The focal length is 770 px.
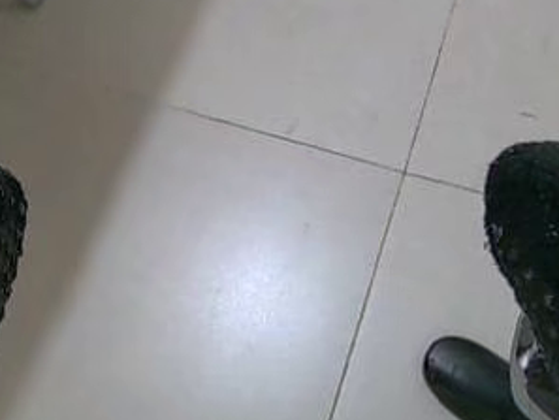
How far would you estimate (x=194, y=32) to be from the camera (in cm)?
92.7

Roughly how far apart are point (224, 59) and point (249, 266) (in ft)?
0.841

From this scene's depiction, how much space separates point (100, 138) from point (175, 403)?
1.049 ft

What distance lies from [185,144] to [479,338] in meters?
0.380

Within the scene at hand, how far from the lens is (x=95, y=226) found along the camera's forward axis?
0.877 m

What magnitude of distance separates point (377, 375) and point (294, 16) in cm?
42.6

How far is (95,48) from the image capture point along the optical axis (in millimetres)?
939

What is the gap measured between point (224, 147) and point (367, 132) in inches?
6.49

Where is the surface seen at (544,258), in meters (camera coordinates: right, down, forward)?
(0.030, 0.005, 0.091)

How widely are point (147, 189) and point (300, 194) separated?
0.178 meters

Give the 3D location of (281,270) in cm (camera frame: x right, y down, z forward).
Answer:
(0.0, 6.3, 83.8)

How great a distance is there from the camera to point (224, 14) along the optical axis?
93.0cm

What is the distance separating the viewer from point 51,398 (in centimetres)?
82.9

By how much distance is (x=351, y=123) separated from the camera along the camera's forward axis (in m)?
0.876

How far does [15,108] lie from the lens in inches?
36.49

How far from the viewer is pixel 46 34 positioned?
0.952 meters

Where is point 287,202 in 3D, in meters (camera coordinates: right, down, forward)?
(0.007, -0.010, 0.859)

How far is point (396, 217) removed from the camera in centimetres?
84.3
